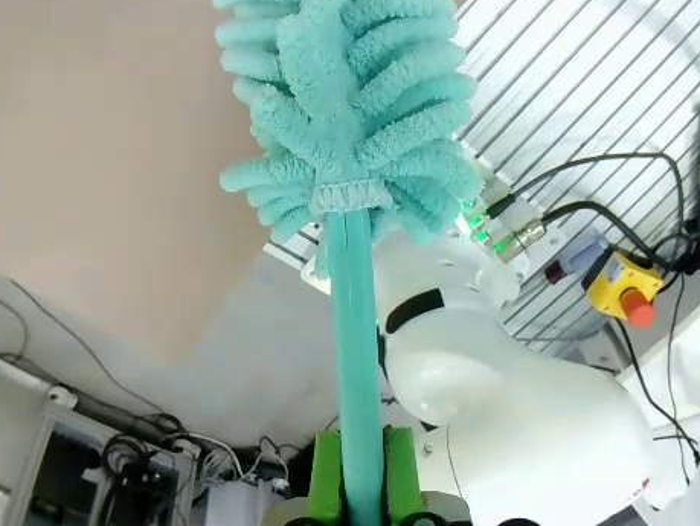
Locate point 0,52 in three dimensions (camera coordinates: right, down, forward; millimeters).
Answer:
(-269, -171, 351)

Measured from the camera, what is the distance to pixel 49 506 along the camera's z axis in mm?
1897

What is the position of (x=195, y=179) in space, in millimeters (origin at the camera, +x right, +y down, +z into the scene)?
(-125, -70, 438)

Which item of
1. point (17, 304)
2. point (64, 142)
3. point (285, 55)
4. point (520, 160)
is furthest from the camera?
point (17, 304)

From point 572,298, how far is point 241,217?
18.88 inches

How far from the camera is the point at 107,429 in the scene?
1.74m

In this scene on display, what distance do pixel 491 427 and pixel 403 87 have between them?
289 millimetres

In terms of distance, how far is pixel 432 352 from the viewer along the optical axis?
426 mm

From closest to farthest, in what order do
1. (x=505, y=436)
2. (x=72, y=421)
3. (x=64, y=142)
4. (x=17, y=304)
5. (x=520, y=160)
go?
(x=505, y=436) < (x=64, y=142) < (x=520, y=160) < (x=17, y=304) < (x=72, y=421)

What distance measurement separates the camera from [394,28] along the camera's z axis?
0.12m

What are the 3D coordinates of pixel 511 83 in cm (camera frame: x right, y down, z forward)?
(17.0, -19.1, 54.9)

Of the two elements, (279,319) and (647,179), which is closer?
(647,179)

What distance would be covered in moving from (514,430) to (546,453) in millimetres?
28

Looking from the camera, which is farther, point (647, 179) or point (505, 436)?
point (647, 179)

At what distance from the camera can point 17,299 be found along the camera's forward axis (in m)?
1.55

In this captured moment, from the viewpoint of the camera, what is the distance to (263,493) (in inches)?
77.26

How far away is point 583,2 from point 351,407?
0.55m

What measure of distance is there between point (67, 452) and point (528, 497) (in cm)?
184.8

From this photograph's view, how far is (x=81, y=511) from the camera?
189.7 cm

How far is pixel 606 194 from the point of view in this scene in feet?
2.07

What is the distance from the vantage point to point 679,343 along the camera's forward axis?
0.64m

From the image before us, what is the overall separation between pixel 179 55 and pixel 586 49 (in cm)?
41.3

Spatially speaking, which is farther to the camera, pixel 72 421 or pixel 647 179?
pixel 72 421
